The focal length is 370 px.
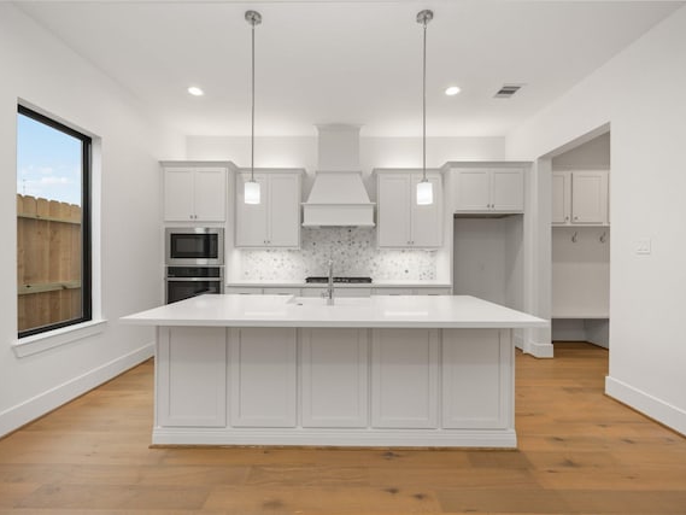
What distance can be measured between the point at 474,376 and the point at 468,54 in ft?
8.57

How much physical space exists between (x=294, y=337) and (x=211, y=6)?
2350mm

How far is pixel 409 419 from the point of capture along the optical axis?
2381 millimetres

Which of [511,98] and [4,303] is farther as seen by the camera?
[511,98]

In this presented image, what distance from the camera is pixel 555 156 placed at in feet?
14.7

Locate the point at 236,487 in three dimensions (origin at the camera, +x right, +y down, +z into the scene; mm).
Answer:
(-561, 1219, 1956)

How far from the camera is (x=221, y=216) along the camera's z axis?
4.70 metres

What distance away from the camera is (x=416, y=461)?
2.22 metres

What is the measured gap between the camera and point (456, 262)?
529 centimetres

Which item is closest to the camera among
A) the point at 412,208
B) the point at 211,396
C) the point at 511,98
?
the point at 211,396

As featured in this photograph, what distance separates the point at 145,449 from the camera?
2.33 metres

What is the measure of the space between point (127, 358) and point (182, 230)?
5.33 ft

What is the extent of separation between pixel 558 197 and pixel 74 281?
5.46m

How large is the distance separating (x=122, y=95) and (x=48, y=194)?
1.39 metres

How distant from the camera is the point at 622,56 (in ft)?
10.2

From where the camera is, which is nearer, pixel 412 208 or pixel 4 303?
pixel 4 303

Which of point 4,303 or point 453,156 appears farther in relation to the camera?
point 453,156

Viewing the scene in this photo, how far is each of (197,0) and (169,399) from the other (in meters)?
2.68

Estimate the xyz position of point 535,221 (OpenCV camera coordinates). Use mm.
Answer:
(2350, -440, 4519)

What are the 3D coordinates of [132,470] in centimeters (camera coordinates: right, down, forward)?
(-120, 121, 209)

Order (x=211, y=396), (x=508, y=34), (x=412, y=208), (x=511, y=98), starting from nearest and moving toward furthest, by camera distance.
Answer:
(x=211, y=396) < (x=508, y=34) < (x=511, y=98) < (x=412, y=208)

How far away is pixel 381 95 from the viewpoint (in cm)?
395

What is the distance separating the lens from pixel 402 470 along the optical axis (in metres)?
2.12
